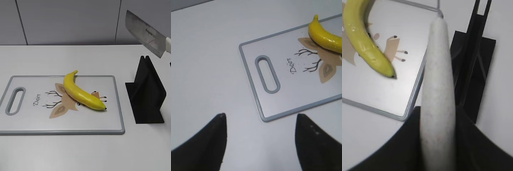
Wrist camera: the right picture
Find the real distance, not the image one, between the point at 433,115 and the point at 480,100.
25.0 cm
Quick sanity check: the point at 480,100 more than 15 cm out from the camera? (yes/no)
yes
Looking at this photo, what's the depth of the point at 484,75?
30.3 cm
Which one is deeper in the image, the point at 509,104 or the point at 433,115?
the point at 509,104
Now determine: the point at 357,77 or the point at 363,164, which is farther from the camera?
the point at 357,77
From this vantage point, how far off is the point at 491,9?
35.5 cm
